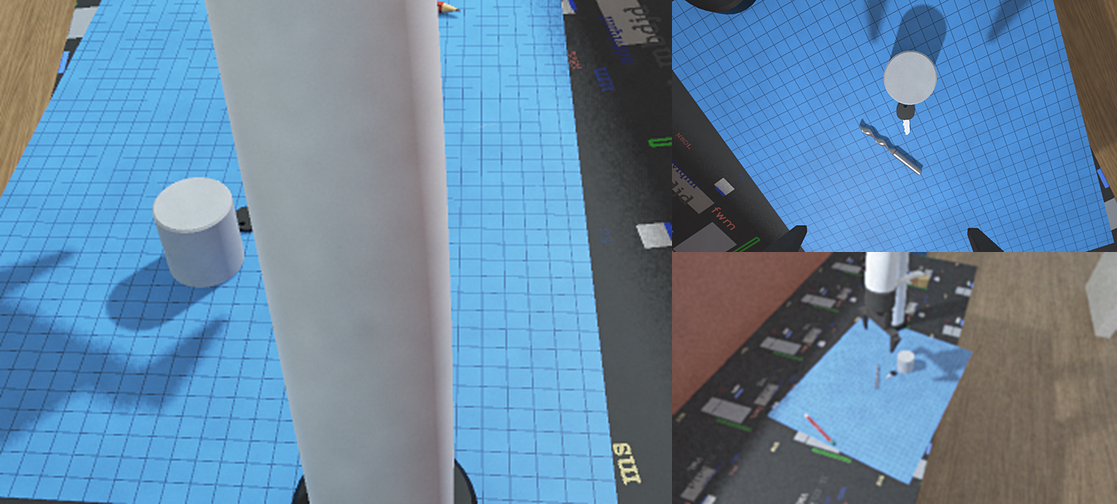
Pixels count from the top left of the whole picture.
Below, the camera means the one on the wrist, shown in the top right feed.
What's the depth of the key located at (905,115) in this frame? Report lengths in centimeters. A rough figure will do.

The key located at (905,115) sits about 27 centimeters away.

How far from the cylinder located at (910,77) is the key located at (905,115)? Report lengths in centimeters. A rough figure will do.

Just about 7 centimeters.

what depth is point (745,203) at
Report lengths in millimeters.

317 millimeters from the camera.

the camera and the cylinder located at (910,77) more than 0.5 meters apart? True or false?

false

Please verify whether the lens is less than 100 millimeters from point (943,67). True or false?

false

